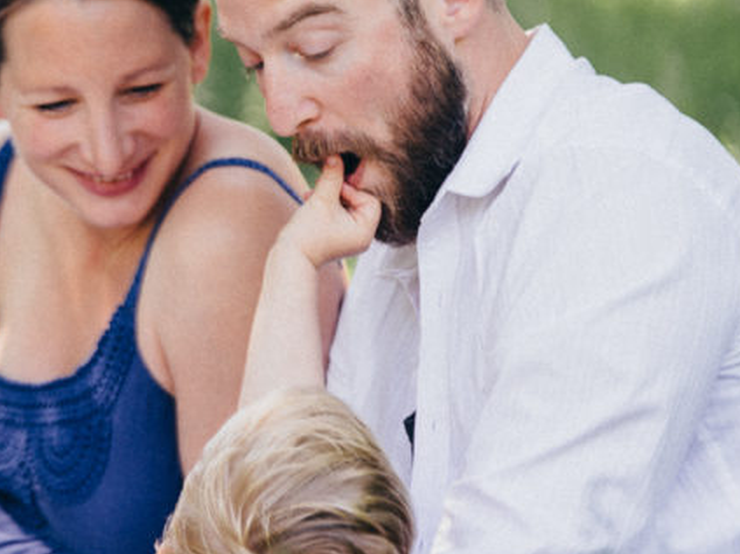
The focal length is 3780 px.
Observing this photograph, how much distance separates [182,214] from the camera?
19.7ft

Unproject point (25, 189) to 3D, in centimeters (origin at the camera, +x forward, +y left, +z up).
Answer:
(681, 62, 16)

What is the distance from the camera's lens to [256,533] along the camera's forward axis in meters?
4.36

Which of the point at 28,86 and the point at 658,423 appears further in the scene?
the point at 28,86

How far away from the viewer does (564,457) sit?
14.3ft

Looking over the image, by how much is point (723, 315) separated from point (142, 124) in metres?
1.64

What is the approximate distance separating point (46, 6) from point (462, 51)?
910 millimetres

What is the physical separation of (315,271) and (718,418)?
88 centimetres

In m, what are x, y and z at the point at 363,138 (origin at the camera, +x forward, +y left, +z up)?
(5.28, 0.01, 0.19)

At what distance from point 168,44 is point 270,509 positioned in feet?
5.79

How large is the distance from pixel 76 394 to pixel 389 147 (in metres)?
1.11

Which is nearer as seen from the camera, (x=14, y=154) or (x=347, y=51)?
(x=347, y=51)

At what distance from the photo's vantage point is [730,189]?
4.69m

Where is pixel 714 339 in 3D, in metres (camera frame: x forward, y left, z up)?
(4.51, -0.41, -0.07)

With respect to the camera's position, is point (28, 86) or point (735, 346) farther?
point (28, 86)

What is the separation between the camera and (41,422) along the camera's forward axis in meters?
6.23

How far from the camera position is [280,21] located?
17.0 feet

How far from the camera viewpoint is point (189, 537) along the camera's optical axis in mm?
4506

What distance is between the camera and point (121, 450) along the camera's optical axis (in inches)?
238

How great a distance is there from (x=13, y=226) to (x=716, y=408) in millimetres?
2414

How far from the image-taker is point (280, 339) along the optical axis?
5.24 meters

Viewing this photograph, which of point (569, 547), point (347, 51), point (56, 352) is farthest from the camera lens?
point (56, 352)

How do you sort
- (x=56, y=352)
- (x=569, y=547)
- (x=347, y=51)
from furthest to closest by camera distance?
(x=56, y=352) → (x=347, y=51) → (x=569, y=547)
